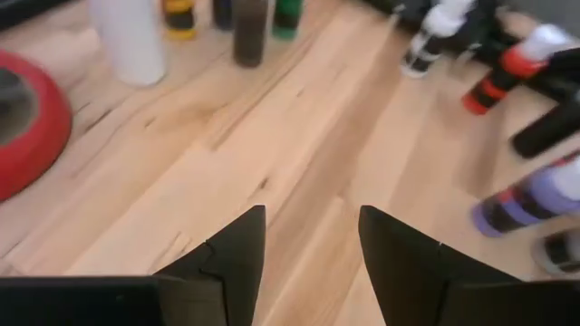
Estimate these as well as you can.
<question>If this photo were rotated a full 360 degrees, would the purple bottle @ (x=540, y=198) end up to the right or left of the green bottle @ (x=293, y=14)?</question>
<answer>right</answer>
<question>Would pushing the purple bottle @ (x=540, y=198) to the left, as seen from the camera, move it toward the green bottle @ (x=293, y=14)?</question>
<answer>yes</answer>
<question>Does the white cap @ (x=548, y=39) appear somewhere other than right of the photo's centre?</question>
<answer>no</answer>
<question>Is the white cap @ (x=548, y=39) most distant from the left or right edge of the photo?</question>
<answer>left</answer>
